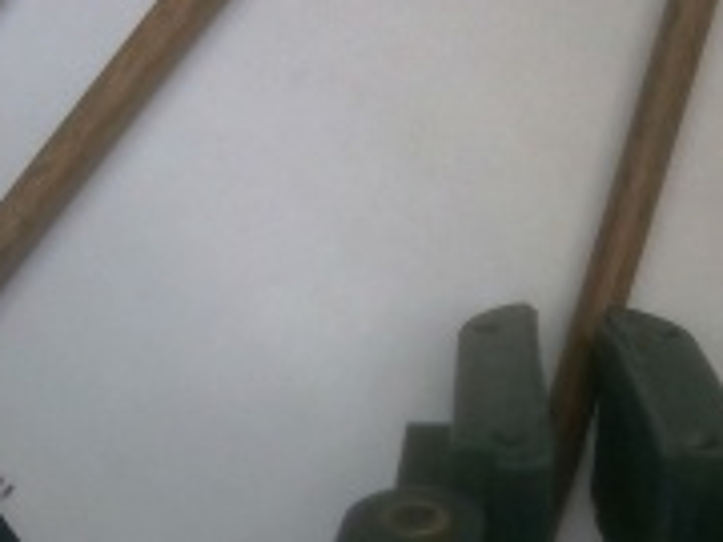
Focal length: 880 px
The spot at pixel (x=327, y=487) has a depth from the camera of 4 in.
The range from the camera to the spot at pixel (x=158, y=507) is 4 in.
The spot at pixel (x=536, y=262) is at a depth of 4 in.
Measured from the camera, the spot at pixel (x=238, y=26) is 5 in away.
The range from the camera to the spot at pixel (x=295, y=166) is 5 in.
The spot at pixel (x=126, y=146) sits 5 in from the camera.
